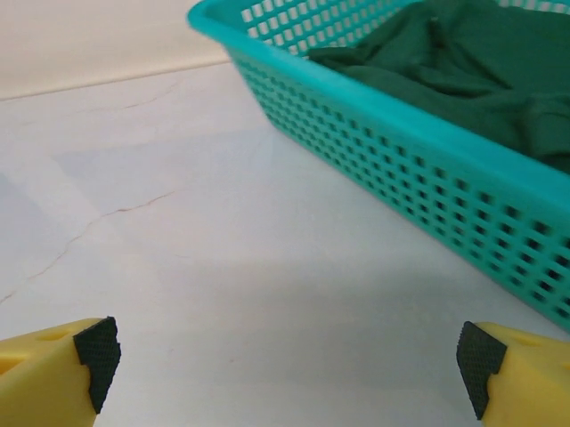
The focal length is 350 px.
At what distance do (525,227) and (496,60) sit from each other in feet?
0.52

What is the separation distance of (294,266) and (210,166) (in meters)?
0.13

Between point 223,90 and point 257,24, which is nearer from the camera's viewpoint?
point 257,24

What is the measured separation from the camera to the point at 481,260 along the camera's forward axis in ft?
0.57

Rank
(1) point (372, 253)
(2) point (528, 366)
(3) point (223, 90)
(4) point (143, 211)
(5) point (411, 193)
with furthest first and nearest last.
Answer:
(3) point (223, 90), (4) point (143, 211), (1) point (372, 253), (5) point (411, 193), (2) point (528, 366)

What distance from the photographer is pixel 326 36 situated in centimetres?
31.6

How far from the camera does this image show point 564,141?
0.16 meters

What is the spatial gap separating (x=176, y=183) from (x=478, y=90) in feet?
0.77

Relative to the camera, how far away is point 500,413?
78 mm

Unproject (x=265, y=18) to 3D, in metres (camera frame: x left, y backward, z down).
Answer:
(0.014, -0.281, -0.158)

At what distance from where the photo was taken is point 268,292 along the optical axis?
0.688 ft

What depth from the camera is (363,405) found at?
6.36 inches

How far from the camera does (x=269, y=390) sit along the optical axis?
0.17 metres

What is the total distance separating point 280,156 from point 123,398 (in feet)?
0.65

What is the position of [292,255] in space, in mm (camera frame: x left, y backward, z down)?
(-6, -224, 27)

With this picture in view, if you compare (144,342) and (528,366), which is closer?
(528,366)

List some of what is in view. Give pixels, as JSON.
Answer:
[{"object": "basket", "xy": [383, 133]}]

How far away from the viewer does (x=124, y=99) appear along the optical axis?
412 millimetres
